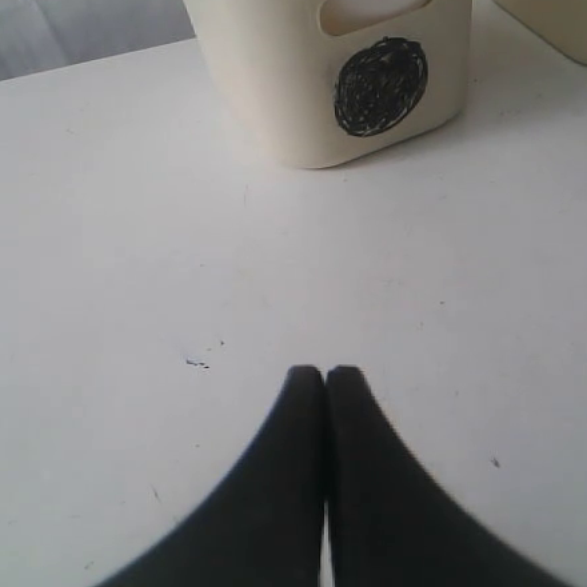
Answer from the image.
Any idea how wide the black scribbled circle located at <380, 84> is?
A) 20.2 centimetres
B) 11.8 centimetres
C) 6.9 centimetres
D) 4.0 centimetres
C)

